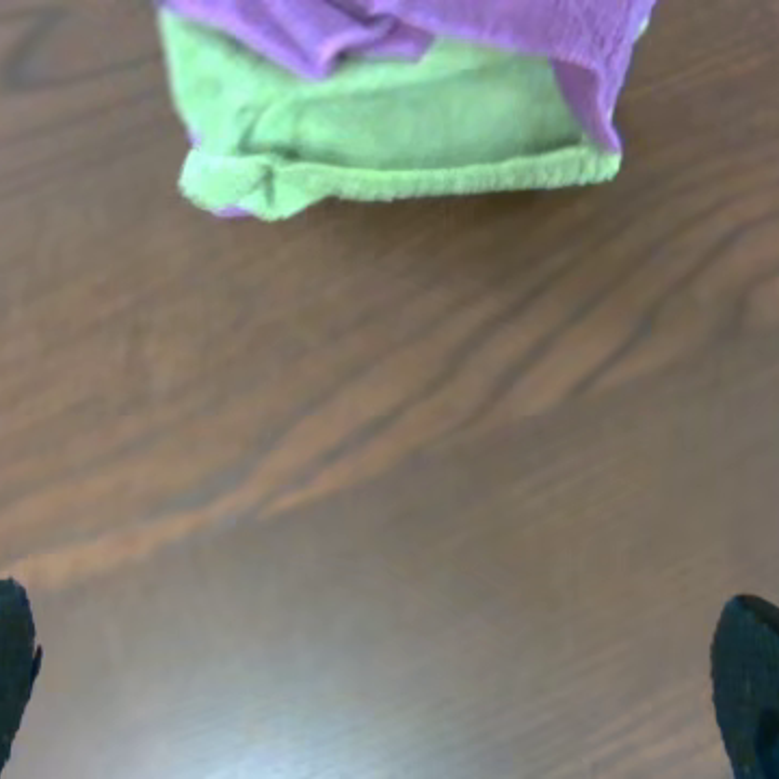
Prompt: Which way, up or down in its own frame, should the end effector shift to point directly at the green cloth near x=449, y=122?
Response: up

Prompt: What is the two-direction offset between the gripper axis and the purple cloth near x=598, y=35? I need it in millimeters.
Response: 86 mm right, then 82 mm up

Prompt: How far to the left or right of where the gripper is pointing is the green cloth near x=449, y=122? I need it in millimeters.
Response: 31 mm right

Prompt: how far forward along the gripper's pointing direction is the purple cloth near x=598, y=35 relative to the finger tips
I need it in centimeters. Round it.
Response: 22 cm

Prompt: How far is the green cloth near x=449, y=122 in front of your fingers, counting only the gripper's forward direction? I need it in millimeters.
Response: 224 mm

